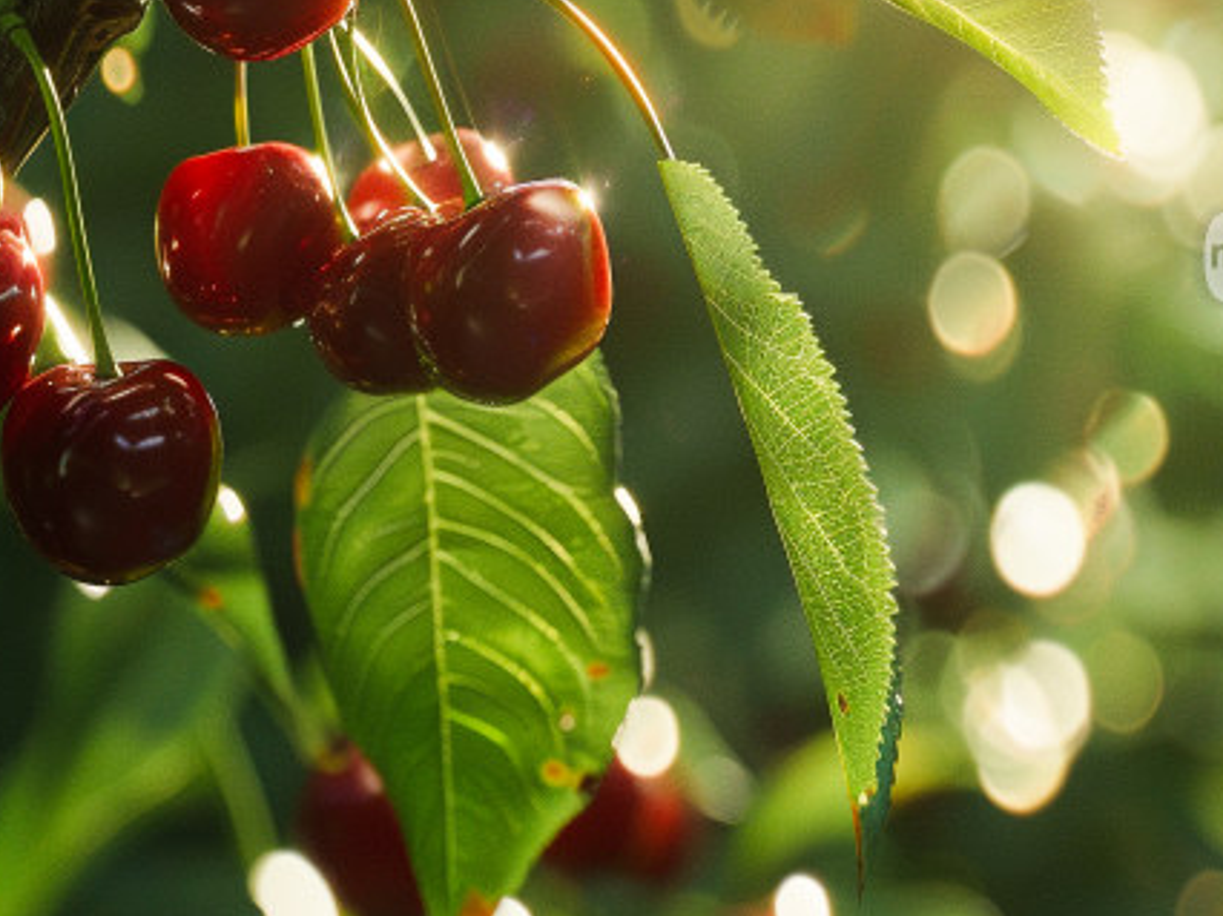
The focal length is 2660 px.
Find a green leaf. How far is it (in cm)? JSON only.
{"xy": [805, 483], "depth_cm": 26.7}
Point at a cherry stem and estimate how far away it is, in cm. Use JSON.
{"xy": [67, 188], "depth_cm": 26.2}
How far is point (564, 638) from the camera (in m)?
0.299
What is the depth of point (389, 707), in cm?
30.4
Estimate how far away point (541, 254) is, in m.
0.262
